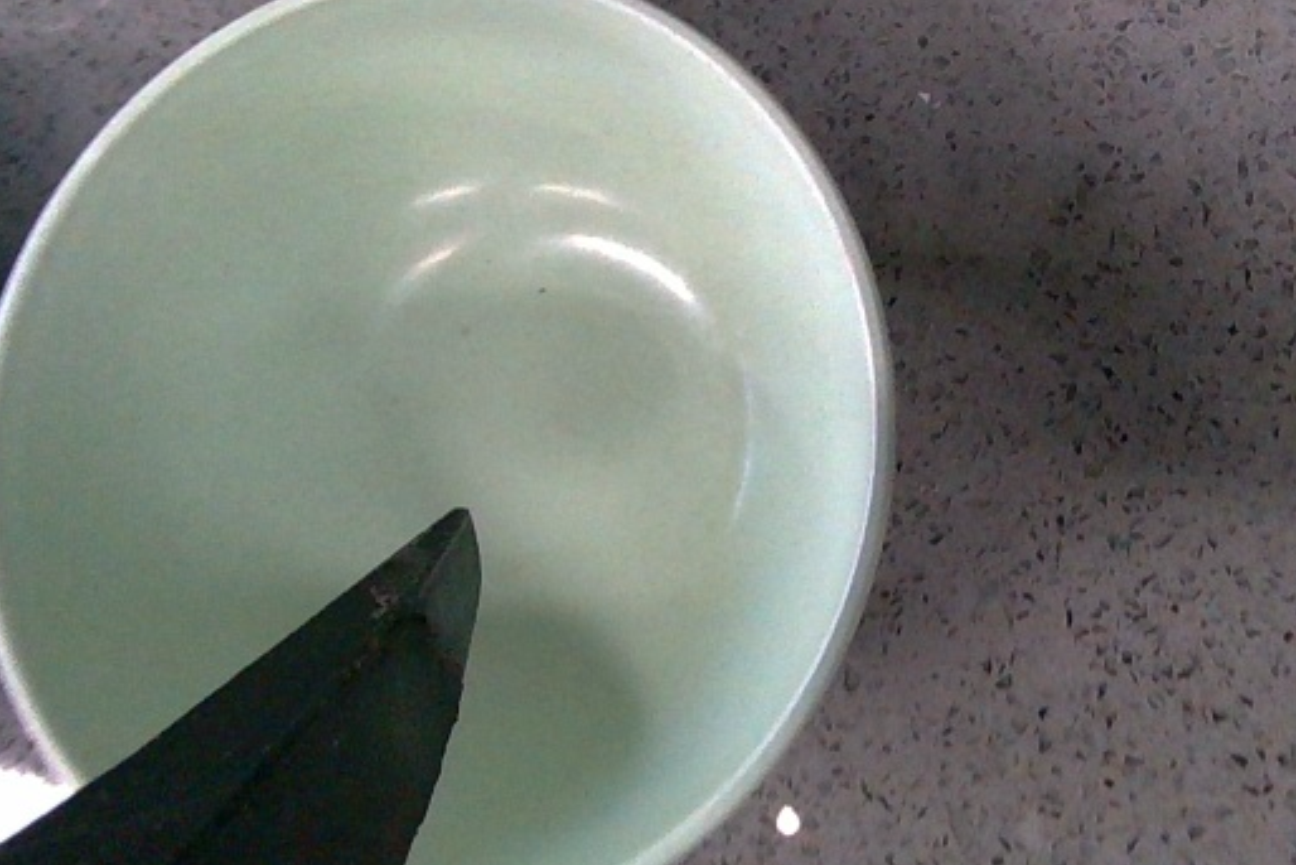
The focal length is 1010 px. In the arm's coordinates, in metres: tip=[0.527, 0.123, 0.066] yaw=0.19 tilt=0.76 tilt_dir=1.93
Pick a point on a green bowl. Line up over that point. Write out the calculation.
Green bowl: pixel (429, 399)
Spot straight below the gripper: (876, 537)
Error right in the image ~ -0.087 m
Error up in the image ~ 0.024 m
Image right, in the arm's axes = (cos(yaw), sin(yaw)) = (cos(0.19), sin(0.19)) = (0.982, 0.189)
Image up, in the arm's axes = (-sin(yaw), cos(yaw)) = (-0.189, 0.982)
Move = error right * image right + error up * image up = -0.087 * (0.982, 0.189) + 0.024 * (-0.189, 0.982) = (-0.090, 0.007) m
Target = tip + move = (0.527, 0.123) + (-0.090, 0.007) = (0.437, 0.130) m
Distance to move = sqrt((-0.090)**2 + 0.007**2) = 0.090 m
Already lined up (within 0.02 m)? 0.090 >= 0.02, so no
